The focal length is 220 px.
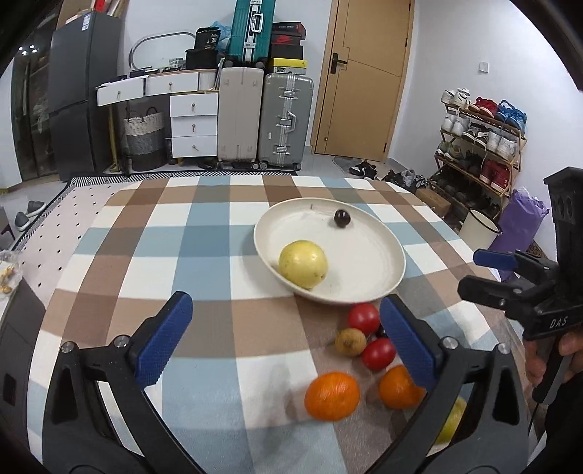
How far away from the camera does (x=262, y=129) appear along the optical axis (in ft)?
4.87

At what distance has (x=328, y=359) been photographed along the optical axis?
17.5cm

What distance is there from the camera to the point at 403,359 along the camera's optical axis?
0.251 feet

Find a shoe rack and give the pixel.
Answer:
(481, 139)

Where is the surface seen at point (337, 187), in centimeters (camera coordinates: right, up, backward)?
(11.3, 8.7, -47.1)

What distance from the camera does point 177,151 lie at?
4.815 feet

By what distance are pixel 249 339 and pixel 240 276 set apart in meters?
0.08

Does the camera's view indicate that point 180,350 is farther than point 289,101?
No

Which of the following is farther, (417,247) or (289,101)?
(289,101)

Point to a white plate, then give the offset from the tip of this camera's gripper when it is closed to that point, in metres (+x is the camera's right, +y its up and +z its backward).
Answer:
(364, 263), offset (0.105, -0.011, -0.151)

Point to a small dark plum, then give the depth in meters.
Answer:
(343,218), 0.329 meters

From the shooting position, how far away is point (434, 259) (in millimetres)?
308

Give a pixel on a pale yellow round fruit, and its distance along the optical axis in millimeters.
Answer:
[303,264], 216 millimeters

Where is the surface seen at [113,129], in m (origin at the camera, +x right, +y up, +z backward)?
(-1.385, 0.792, -1.286)

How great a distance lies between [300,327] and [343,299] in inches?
2.30

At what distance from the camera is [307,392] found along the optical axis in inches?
5.10

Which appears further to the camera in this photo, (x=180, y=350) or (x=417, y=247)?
(x=417, y=247)

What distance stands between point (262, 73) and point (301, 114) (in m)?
0.41

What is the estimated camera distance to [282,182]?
0.46m

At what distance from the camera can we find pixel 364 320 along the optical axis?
0.607 ft

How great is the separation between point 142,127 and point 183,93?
0.38 meters
